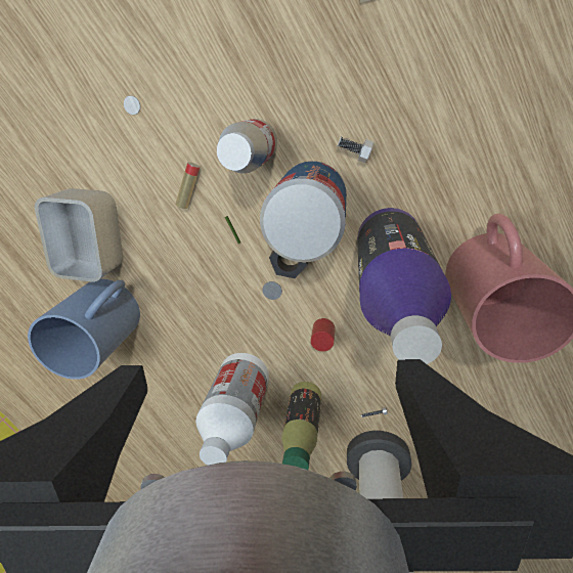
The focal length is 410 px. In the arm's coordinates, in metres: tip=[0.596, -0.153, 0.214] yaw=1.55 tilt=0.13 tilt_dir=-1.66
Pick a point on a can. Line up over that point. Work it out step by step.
Can: pixel (305, 212)
Where the gripper would land: (319, 204)
Error right in the picture ≈ -0.012 m
Error up in the picture ≈ -0.006 m
Picture right, in the arm's axes = (cos(yaw), sin(yaw)) = (cos(1.55), sin(1.55)) = (0.021, 1.000)
Picture up, in the arm's axes = (-sin(yaw), cos(yaw)) = (-1.000, 0.021)
Move = error right * picture right + error up * picture up = -0.012 * (0.021, 1.000) + (-0.006) * (-1.000, 0.021) = (0.006, -0.012) m
Target = tip + move = (0.596, -0.153) + (0.006, -0.012) = (0.602, -0.165) m
Distance to move = sqrt(0.006^2 + (-0.012)^2) = 0.013 m
Already lined up (within 0.02 m)? 0.013 < 0.02, so yes
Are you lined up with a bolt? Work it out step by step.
Bolt: pixel (357, 147)
Where the gripper would land: (319, 204)
Error right in the picture ≈ 0.031 m
Error up in the picture ≈ 0.034 m
Picture right, in the arm's axes = (cos(yaw), sin(yaw)) = (cos(1.55), sin(1.55)) = (0.021, 1.000)
Picture up, in the arm's axes = (-sin(yaw), cos(yaw)) = (-1.000, 0.021)
Move = error right * picture right + error up * picture up = 0.031 * (0.021, 1.000) + 0.034 * (-1.000, 0.021) = (-0.033, 0.032) m
Target = tip + move = (0.596, -0.153) + (-0.033, 0.032) = (0.563, -0.121) m
Distance to move = sqrt((-0.033)^2 + 0.032^2) = 0.046 m
Lined up (within 0.02 m)? 0.046 >= 0.02, so no
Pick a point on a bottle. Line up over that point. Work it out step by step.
Bottle: pixel (401, 283)
Where the gripper would land: (319, 204)
Error right in the picture ≈ 0.063 m
Error up in the picture ≈ -0.042 m
Picture right, in the arm's axes = (cos(yaw), sin(yaw)) = (cos(1.55), sin(1.55)) = (0.021, 1.000)
Picture up, in the arm's axes = (-sin(yaw), cos(yaw)) = (-1.000, 0.021)
Move = error right * picture right + error up * picture up = 0.063 * (0.021, 1.000) + (-0.042) * (-1.000, 0.021) = (0.043, 0.062) m
Target = tip + move = (0.596, -0.153) + (0.043, 0.062) = (0.639, -0.091) m
Distance to move = sqrt(0.043^2 + 0.062^2) = 0.075 m
Already lined up (within 0.02 m)? 0.075 >= 0.02, so no
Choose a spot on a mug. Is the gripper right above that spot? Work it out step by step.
Mug: pixel (515, 307)
Where the gripper would land: (319, 204)
Error right in the picture ≈ 0.205 m
Error up in the picture ≈ -0.132 m
Picture right, in the arm's axes = (cos(yaw), sin(yaw)) = (cos(1.55), sin(1.55)) = (0.021, 1.000)
Picture up, in the arm's axes = (-sin(yaw), cos(yaw)) = (-1.000, 0.021)
Move = error right * picture right + error up * picture up = 0.205 * (0.021, 1.000) + (-0.132) * (-1.000, 0.021) = (0.136, 0.202) m
Target = tip + move = (0.596, -0.153) + (0.136, 0.202) = (0.732, 0.049) m
Distance to move = sqrt(0.136^2 + 0.202^2) = 0.244 m
Lined up (within 0.02 m)? 0.244 >= 0.02, so no
